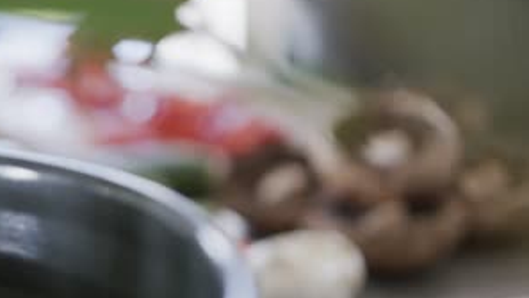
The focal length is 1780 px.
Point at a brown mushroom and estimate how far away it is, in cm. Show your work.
Position in the image: (396, 229)
Opposite edges: (305, 223), (463, 234)
Span in pixels = sqrt((463 - 305)**2 + (234 - 223)**2) = 158 px
True span ~ 6.2 cm
Distance from the camera = focal length * true span / span in pixels = 1780 * 6.2 / 158 = 69.8 cm
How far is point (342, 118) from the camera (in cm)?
72.0
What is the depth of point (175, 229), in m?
0.444
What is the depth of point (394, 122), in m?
0.701
